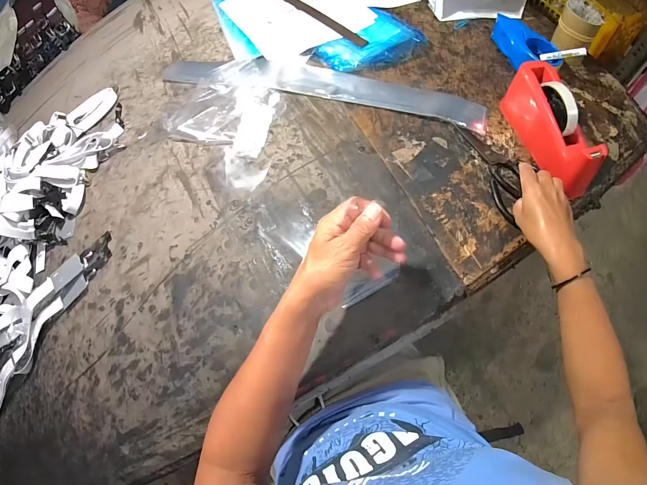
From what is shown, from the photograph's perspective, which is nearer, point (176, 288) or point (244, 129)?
point (176, 288)

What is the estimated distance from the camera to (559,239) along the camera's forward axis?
1.164 feet

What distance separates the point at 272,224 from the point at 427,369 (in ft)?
1.076

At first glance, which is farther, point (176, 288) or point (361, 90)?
point (361, 90)

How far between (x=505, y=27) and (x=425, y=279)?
0.505 metres

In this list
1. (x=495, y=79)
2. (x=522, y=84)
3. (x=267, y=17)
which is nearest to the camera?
(x=522, y=84)

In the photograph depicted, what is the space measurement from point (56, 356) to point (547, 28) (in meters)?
1.238

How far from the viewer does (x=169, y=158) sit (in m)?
0.569

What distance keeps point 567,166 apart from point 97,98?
2.996ft

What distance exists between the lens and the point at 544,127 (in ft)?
1.402

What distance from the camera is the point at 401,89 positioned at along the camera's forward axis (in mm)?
549

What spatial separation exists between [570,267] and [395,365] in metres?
0.301

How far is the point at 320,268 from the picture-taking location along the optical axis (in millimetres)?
340

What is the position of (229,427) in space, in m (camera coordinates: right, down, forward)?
(-0.098, 0.185, 0.310)

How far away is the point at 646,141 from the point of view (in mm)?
458

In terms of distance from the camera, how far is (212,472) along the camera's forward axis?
0.949 ft

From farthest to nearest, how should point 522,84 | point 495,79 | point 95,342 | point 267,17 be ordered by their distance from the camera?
point 267,17, point 495,79, point 95,342, point 522,84

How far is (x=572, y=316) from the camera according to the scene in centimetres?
32.7

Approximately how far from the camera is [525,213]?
1.282 ft

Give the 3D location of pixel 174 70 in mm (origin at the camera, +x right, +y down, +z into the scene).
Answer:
(-315, -362, 624)

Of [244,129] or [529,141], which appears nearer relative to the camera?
[529,141]

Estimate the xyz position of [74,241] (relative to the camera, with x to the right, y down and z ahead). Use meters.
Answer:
(-0.481, -0.010, 0.550)

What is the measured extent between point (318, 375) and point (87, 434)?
42.9cm
